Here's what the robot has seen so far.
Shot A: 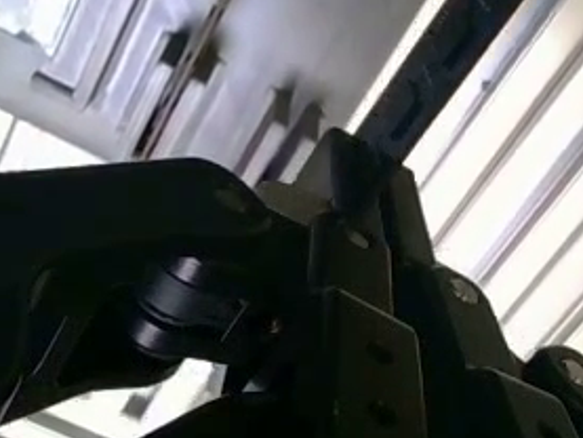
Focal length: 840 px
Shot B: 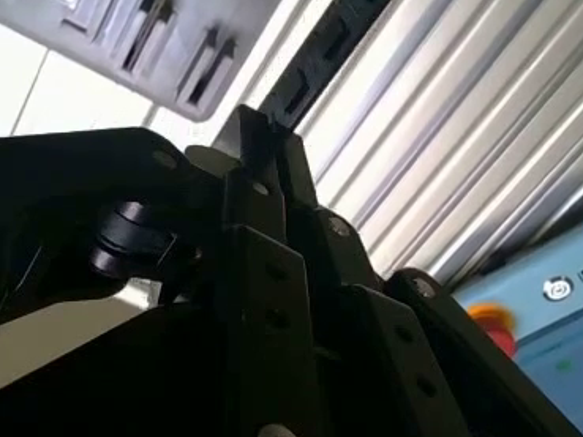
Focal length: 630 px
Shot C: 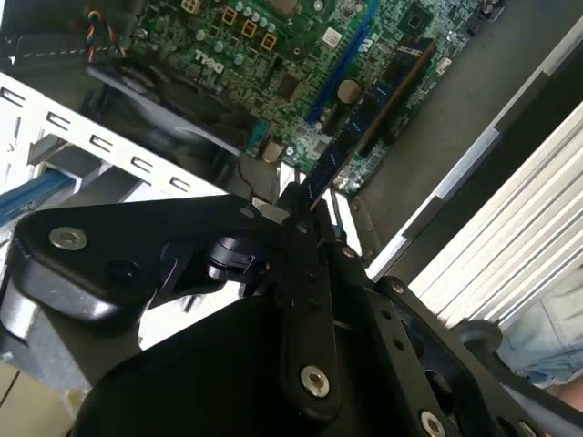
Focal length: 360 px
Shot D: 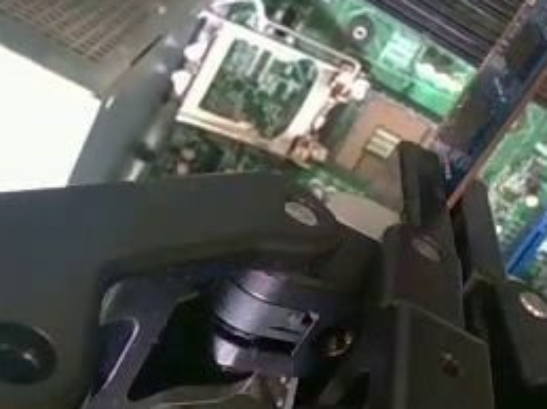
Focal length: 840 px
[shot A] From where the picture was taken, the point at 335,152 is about 0.145 metres away.
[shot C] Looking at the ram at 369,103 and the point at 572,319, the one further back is the point at 572,319.
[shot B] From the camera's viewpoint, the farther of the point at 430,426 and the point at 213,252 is the point at 213,252.
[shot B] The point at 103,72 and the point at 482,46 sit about 0.197 metres from each other.
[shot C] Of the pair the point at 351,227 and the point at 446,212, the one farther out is the point at 351,227.
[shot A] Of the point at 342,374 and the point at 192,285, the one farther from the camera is the point at 192,285.
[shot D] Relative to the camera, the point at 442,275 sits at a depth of 0.119 metres.
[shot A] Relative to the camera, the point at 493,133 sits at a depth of 0.265 metres.
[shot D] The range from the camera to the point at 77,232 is 0.089 metres.
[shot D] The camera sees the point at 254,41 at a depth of 0.328 metres.
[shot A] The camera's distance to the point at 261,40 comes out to 0.243 metres.
